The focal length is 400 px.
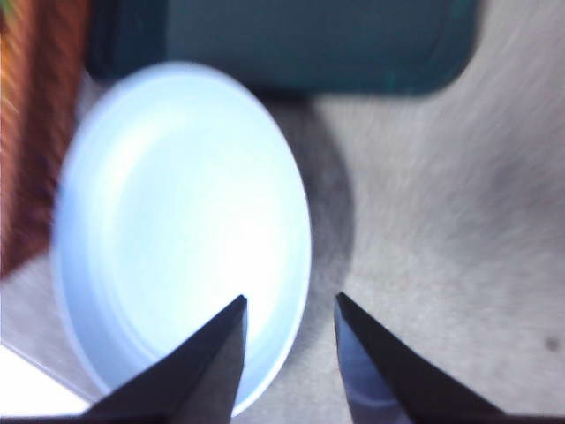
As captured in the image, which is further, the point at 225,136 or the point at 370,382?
the point at 225,136

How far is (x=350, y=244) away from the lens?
194 mm

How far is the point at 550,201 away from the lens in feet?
0.51

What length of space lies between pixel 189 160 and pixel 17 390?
0.27m

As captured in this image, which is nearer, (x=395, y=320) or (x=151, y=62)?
(x=395, y=320)

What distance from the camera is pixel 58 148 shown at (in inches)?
11.72

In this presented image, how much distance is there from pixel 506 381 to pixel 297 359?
0.10 meters

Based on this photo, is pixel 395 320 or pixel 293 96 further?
pixel 293 96

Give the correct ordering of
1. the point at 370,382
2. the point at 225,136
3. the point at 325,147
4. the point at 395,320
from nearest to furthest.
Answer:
the point at 370,382, the point at 395,320, the point at 325,147, the point at 225,136

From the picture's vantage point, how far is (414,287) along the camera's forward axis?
0.18 meters

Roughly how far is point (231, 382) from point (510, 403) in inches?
4.80

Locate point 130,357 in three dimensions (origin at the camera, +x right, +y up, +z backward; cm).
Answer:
(-10.3, -9.4, -25.9)

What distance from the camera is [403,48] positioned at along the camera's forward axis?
181 millimetres

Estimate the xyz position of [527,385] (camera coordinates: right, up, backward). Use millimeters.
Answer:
(92, -68, -155)

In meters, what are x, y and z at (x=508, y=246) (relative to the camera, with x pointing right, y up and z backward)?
(0.087, -0.014, -0.160)

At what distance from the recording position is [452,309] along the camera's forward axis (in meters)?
0.17

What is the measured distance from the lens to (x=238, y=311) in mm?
109

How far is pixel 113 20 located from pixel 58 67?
0.05m

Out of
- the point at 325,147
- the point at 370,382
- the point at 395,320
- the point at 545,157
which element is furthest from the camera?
the point at 325,147

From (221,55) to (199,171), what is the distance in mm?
69

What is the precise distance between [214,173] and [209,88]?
48 mm

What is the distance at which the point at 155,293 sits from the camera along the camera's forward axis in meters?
0.26

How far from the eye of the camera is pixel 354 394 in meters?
0.10
